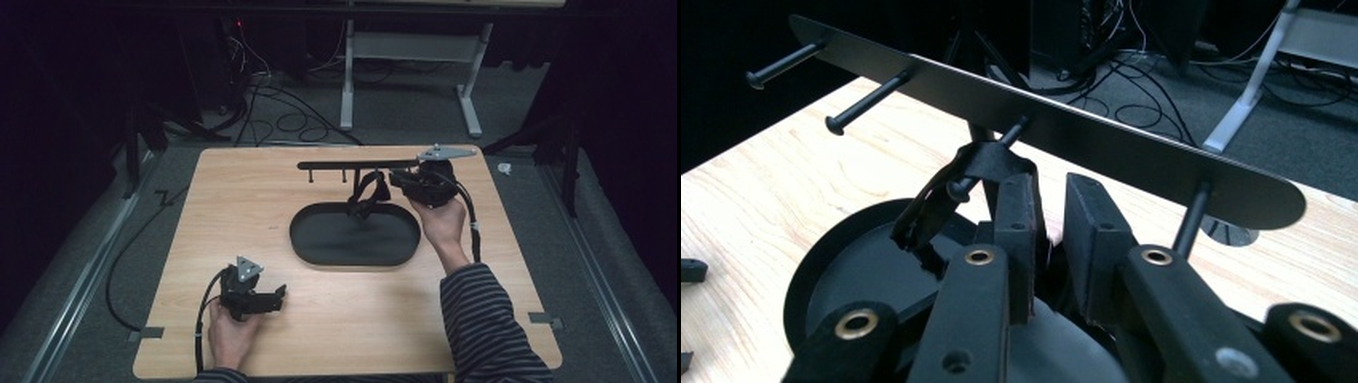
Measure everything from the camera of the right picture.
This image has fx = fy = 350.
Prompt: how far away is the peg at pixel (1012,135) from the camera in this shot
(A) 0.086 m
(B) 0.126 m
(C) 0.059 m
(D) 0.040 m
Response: B

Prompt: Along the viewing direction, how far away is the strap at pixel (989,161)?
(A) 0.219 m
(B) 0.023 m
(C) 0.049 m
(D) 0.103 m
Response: D

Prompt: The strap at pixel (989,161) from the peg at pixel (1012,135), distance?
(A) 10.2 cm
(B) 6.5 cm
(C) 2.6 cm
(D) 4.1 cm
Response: C

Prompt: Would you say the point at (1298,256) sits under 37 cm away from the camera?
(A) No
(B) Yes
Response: B

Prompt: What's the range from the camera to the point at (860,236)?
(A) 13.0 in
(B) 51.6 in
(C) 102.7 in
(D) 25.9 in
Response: A

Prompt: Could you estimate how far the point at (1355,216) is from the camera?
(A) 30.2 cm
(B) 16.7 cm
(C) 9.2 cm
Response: A

